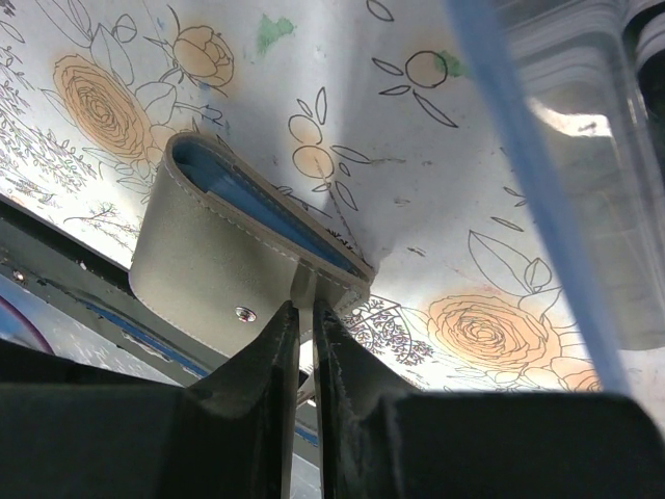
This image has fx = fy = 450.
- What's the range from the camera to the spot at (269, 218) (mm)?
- 135 mm
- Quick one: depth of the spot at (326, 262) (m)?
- 0.14 m
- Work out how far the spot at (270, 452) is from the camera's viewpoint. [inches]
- 3 in
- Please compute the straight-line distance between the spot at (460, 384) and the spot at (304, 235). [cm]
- 9 cm
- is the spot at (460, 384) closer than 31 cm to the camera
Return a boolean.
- true
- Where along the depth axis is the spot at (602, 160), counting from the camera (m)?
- 0.09 m
